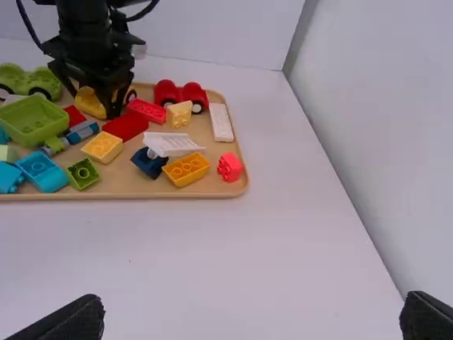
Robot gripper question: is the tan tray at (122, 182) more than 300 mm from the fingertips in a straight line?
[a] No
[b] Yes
[b] Yes
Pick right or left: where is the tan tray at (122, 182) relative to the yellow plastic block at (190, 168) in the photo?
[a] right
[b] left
[b] left
